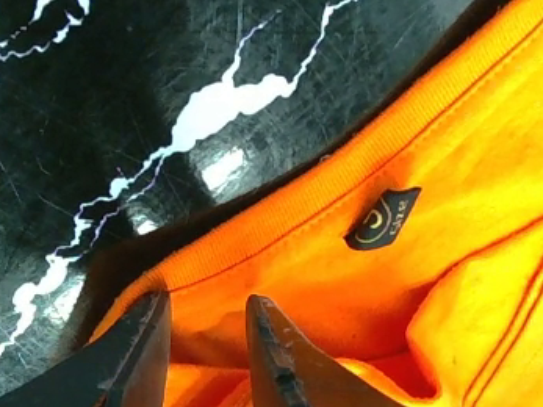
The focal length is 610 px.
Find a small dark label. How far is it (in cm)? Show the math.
Location: (376, 232)
Opposite edges: (362, 249), (412, 188)
Apparent size = √((412 - 362)² + (249 - 188)²) = 79 px
Actual size ≈ 1.9 cm
Distance from the camera = focal length · actual size / apparent size = 610 · 1.9 / 79 = 14.7 cm
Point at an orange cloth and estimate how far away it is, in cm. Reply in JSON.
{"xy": [540, 287], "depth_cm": 19.1}
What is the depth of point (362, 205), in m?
0.148
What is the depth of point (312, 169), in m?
0.142
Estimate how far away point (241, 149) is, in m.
0.134
